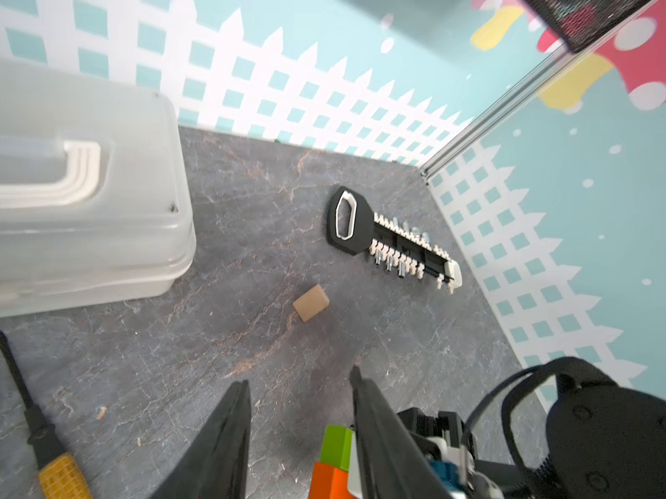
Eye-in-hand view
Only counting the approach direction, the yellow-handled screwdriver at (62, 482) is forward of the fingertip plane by 0.04 m.
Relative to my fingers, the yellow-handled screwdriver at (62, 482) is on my left.
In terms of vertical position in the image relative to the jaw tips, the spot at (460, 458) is further down.
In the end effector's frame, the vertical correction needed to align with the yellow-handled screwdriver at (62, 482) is 0.14 m down.
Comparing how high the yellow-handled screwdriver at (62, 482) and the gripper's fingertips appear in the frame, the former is lower.
